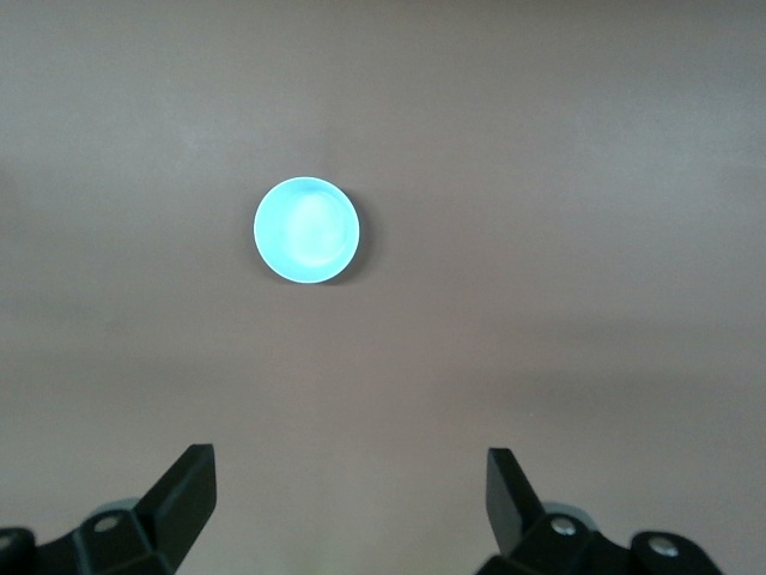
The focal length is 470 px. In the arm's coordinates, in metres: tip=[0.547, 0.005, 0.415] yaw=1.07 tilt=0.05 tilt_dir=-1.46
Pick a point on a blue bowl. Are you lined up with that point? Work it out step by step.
Blue bowl: pixel (308, 231)
Going straight down, the gripper lands at: (388, 288)
Gap right in the picture ≈ -0.097 m
Gap up in the picture ≈ 0.070 m
Picture right, in the arm's axes = (cos(yaw), sin(yaw)) = (cos(1.07), sin(1.07)) = (0.480, 0.877)
Picture up, in the arm's axes = (-sin(yaw), cos(yaw)) = (-0.877, 0.480)
Move = gap right * picture right + gap up * picture up = -0.097 * (0.480, 0.877) + 0.070 * (-0.877, 0.480) = (-0.108, -0.051) m
New position = tip + move = (0.547, 0.005) + (-0.108, -0.051) = (0.439, -0.046) m
Length of the move = sqrt((-0.108)^2 + (-0.051)^2) = 0.119 m
Lined up (within 0.02 m)? 0.119 >= 0.02, so no
